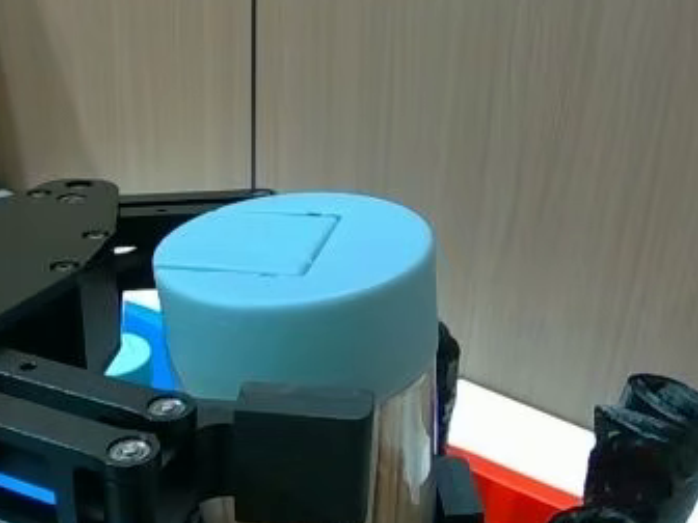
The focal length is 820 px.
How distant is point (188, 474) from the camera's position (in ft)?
0.36

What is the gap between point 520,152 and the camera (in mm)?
569

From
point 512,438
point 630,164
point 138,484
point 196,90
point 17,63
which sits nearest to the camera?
point 138,484

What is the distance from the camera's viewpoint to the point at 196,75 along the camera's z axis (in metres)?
0.71

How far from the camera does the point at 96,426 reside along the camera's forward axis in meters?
0.10

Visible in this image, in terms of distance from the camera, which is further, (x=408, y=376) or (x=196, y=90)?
(x=196, y=90)

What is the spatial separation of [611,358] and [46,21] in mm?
610

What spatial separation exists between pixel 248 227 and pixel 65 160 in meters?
0.78

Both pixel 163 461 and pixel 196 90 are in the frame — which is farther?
pixel 196 90

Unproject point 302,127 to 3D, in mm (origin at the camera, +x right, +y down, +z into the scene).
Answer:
(-39, -110, 668)

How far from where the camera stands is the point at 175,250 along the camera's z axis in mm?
128

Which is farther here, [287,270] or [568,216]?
[568,216]

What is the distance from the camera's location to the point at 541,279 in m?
0.59

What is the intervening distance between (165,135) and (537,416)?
41.2 cm

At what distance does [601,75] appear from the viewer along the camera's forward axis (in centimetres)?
52.0

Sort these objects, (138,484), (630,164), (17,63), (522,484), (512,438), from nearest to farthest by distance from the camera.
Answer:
1. (138,484)
2. (522,484)
3. (630,164)
4. (512,438)
5. (17,63)

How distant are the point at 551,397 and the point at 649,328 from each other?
99 mm

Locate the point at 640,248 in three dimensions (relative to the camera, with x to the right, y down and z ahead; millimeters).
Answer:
(190, -9, 547)

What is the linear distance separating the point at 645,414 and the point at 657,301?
20.4 centimetres

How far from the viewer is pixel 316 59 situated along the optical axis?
2.087 ft

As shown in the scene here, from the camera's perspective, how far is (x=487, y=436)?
0.60 metres

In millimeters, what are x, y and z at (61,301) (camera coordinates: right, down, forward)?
(-47, 7, 132)
